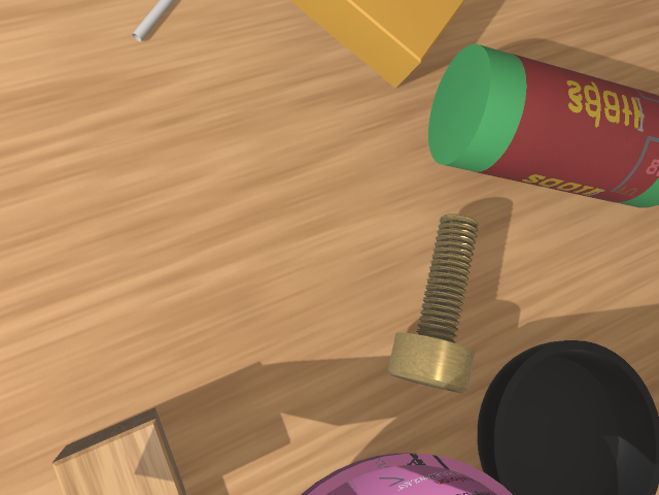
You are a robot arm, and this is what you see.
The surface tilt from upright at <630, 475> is 11 degrees.
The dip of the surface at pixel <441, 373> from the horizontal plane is 10 degrees.
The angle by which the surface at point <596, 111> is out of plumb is 86 degrees.
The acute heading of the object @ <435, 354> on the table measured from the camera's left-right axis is 75 degrees.
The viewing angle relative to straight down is 20 degrees.
